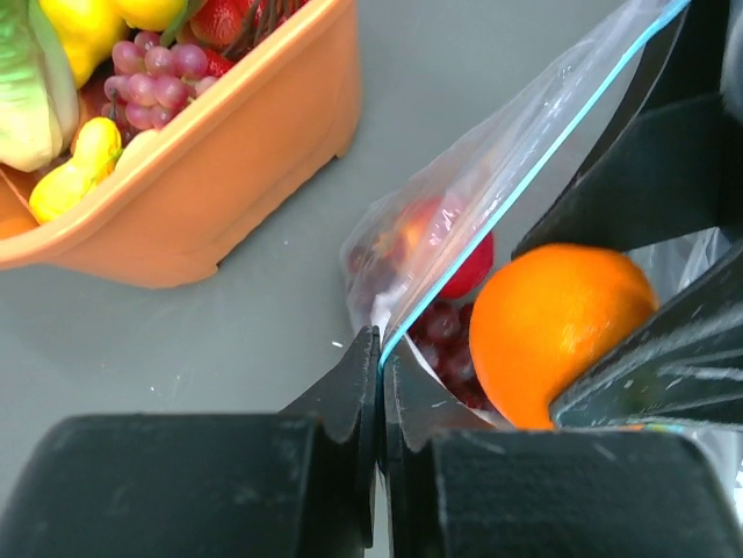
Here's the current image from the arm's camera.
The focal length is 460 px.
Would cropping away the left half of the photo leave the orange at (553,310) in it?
yes

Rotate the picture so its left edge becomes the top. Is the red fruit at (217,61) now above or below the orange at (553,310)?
above

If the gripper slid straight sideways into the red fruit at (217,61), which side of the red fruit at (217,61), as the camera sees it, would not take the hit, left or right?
left

